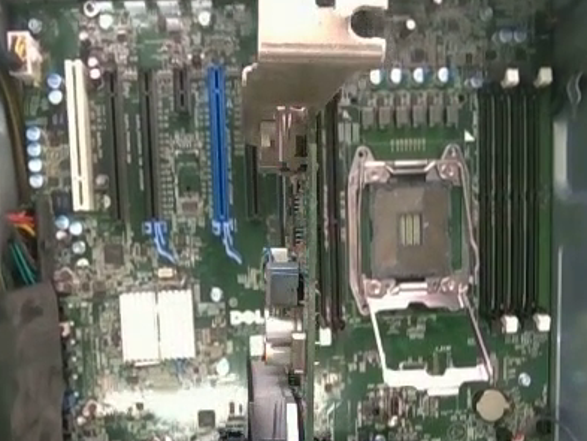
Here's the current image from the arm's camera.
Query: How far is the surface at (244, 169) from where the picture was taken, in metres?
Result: Looks like 0.360 metres.
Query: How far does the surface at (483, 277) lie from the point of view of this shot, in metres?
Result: The camera is 0.374 metres from the surface at (483, 277).
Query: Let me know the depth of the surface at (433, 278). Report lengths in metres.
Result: 0.372 metres or so.
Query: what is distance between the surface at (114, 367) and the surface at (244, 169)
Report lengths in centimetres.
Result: Estimated: 14.6 centimetres.
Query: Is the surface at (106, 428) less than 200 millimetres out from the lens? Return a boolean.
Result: false
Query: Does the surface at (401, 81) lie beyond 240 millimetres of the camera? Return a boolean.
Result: true
